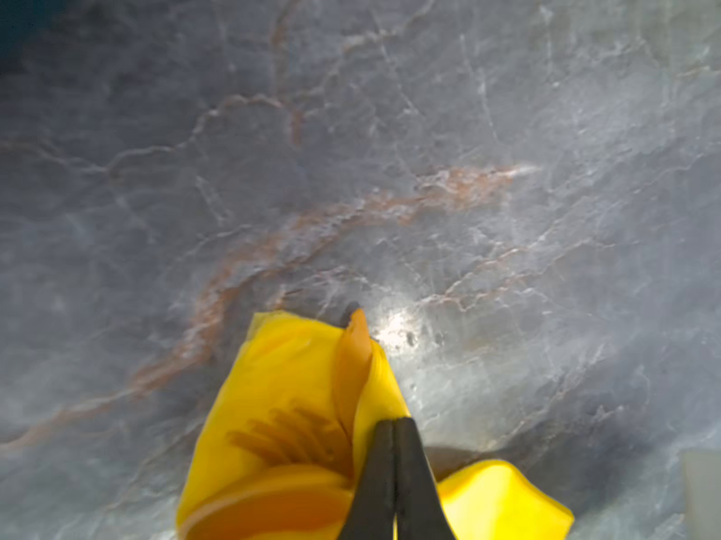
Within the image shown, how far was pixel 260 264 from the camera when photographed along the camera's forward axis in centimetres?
7.9

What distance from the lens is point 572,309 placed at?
0.107 meters

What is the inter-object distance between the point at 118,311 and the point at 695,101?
183 mm

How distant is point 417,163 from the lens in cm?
7.9

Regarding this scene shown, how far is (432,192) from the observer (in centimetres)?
8.3

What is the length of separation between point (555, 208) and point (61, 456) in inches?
5.87

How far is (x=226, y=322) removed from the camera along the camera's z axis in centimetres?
8.1

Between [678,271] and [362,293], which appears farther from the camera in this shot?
[678,271]

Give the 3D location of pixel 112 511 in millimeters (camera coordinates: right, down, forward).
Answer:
(-66, 61, 89)

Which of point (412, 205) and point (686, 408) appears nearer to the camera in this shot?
point (412, 205)

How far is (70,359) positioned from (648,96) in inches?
6.85

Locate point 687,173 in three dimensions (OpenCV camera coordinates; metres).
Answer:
(0.122, -0.034, 0.101)

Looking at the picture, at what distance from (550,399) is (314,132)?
12.8cm

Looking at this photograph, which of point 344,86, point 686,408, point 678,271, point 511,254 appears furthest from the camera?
point 686,408

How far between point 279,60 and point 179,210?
1.49 inches

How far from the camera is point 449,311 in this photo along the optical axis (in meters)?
0.095

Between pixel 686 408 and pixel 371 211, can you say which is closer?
pixel 371 211

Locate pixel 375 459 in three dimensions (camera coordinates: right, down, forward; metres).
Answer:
(0.004, 0.043, 0.075)

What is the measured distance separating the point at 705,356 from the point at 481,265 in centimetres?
14.9

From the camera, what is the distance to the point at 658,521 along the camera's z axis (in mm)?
175

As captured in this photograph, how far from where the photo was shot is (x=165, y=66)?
6.4cm

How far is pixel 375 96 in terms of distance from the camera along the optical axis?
7.3cm

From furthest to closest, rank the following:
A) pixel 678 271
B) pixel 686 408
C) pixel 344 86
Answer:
pixel 686 408
pixel 678 271
pixel 344 86
